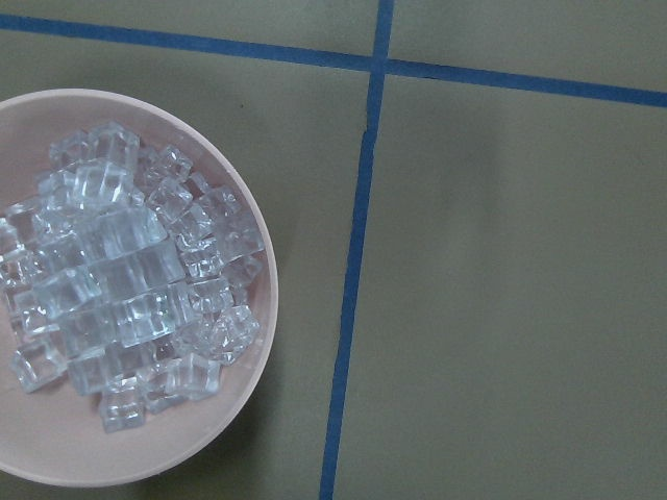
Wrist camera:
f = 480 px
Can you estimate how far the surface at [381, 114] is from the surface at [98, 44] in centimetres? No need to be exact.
20 cm

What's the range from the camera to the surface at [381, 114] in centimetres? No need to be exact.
33 cm

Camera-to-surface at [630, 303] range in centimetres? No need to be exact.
34 cm

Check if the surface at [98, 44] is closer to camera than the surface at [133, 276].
no

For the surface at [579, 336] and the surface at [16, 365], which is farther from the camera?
the surface at [579, 336]

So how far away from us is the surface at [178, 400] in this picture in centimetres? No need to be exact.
30 cm

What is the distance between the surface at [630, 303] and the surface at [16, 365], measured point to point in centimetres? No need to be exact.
41 cm

